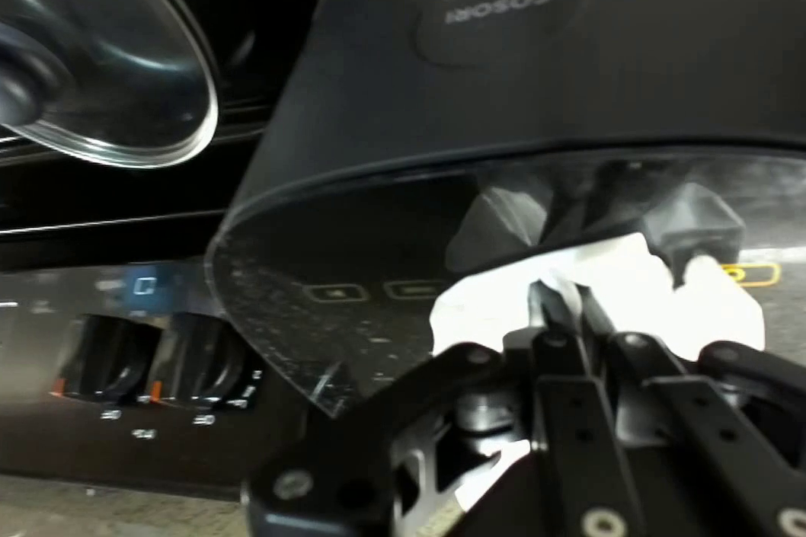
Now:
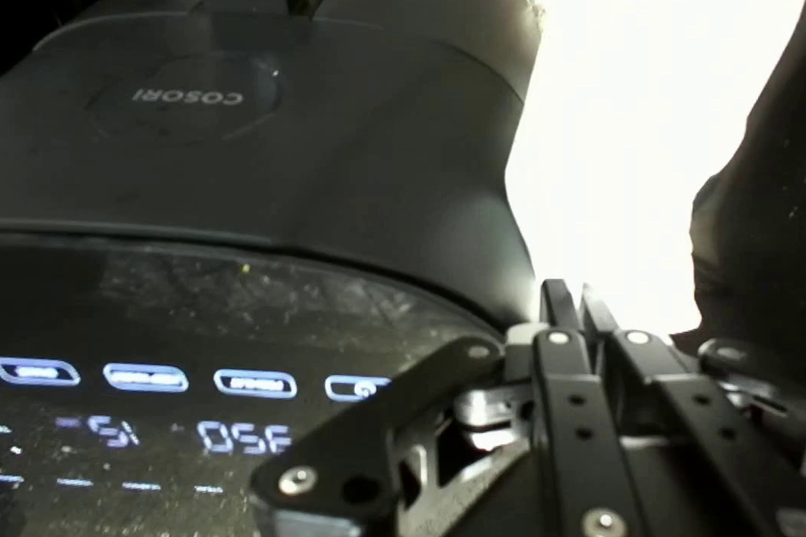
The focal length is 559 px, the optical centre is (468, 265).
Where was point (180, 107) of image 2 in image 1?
[493, 19]
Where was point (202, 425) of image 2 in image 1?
hidden
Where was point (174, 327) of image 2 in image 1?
[550, 235]
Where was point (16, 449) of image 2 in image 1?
[393, 356]
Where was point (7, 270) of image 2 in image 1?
[409, 202]
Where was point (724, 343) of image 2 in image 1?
on the gripper
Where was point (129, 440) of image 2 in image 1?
hidden
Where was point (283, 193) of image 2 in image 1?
[640, 82]
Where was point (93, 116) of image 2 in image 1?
[419, 50]
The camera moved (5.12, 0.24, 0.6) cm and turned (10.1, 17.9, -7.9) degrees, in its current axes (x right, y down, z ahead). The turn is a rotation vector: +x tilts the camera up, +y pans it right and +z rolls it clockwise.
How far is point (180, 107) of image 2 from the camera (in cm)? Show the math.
Same point in image 1: (493, 19)
Lens distortion: small
With the camera's turn undone = (493, 19) rotated by (-10.1, -17.9, 7.9) degrees = (345, 118)
Disparity in x = 345 - 180 = 165 px
Pixels from centre = 345 - 468 = -123 px
Depth = (focal length × move right - pixels from centre × move ahead) / disparity = (559 × 5.12 - (-123) × 0.6) / 165 = (2862.08 - (-73.8)) / 165 = 2935.88 / 165 = 17.8 cm
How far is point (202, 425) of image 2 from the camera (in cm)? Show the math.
Same point in image 1: hidden, so can't triangulate
Depth by eye ≈ 18.0 cm
